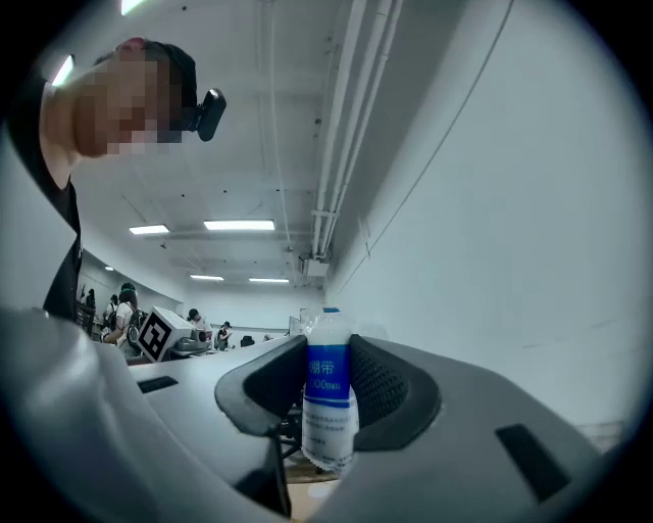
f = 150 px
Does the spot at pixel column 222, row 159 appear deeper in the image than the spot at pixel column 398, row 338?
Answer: Yes
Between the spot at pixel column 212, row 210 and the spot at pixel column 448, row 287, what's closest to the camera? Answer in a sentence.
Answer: It looks like the spot at pixel column 448, row 287 is nearer.
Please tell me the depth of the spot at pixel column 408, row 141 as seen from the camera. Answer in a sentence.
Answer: It's roughly 38.5 in from the lens.
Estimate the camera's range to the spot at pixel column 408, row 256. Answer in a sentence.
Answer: The camera is 42.4 in from the spot at pixel column 408, row 256.
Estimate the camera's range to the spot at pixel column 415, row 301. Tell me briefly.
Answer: About 38.1 in.
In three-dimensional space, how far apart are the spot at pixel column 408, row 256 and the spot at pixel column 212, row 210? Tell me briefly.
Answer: Straight line: 148.1 in.
